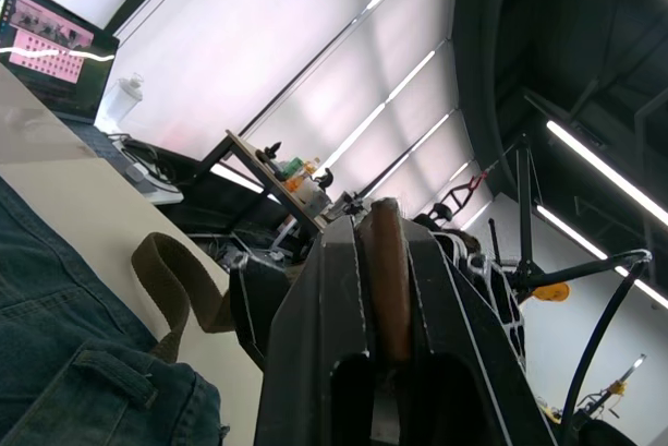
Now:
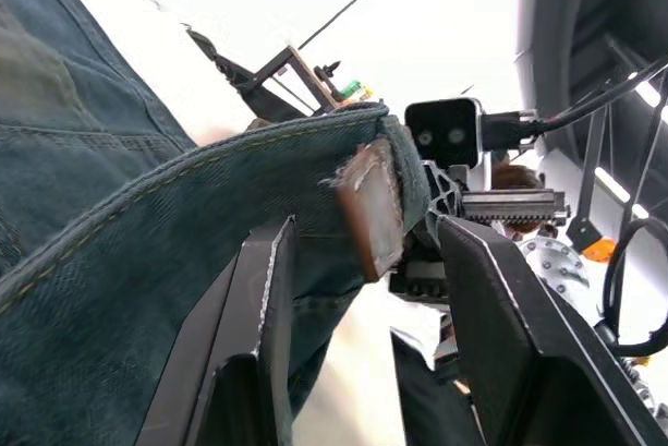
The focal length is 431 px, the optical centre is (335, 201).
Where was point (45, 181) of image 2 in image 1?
out of view
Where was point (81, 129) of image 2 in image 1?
[4, 305]
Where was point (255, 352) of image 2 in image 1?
on the gripper
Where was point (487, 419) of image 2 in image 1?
on the gripper
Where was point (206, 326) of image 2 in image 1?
on the gripper
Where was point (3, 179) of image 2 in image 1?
out of view
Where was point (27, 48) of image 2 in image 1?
out of view
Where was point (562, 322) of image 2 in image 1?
on the gripper
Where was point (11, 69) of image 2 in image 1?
out of view
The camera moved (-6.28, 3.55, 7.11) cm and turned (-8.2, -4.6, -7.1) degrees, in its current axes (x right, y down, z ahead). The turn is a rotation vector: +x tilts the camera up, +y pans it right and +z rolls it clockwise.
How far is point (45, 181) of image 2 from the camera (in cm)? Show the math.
Same point in image 1: out of view, so can't triangulate
Estimated depth ≈ 16.0 cm
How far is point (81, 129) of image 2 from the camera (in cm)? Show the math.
Same point in image 1: (4, 305)
Lens distortion: small
With the camera's turn undone = (4, 305) rotated by (8.2, 4.6, 7.1) degrees = (55, 201)
Disparity in y = 201 - 129 = 72 px
Pixels from centre = 201 - 201 = 0 px
Depth = (focal length · move down - pixels from centre · move ahead) / disparity = (431 · 3.55 - 0 · 7.11) / 72 = (1530.05 - 0) / 72 = 1530.05 / 72 = 21.3 cm
